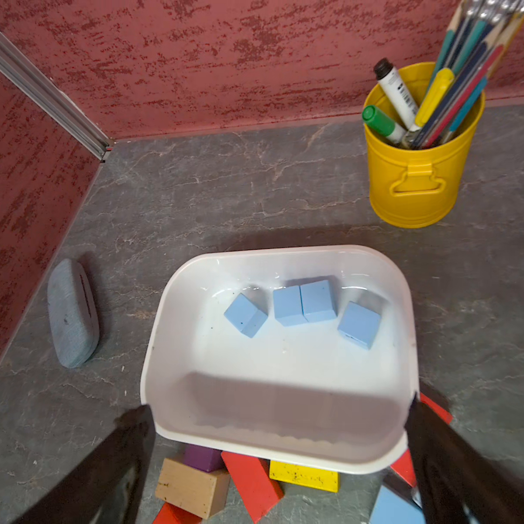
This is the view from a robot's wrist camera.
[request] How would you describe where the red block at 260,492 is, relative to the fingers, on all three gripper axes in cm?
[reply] Looks like 1.5 centimeters left, 19.7 centimeters down and 8.1 centimeters forward.
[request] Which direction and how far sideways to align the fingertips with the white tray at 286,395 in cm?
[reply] Should be 0.8 centimeters right.
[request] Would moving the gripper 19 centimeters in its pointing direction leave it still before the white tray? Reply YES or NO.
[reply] NO
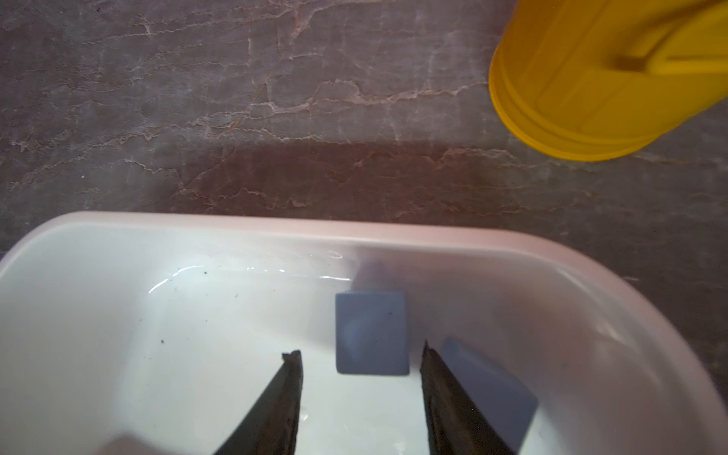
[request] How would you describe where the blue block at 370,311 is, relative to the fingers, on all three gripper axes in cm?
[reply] Looks like 0.4 centimeters right, 1.0 centimeters up and 1.6 centimeters forward.
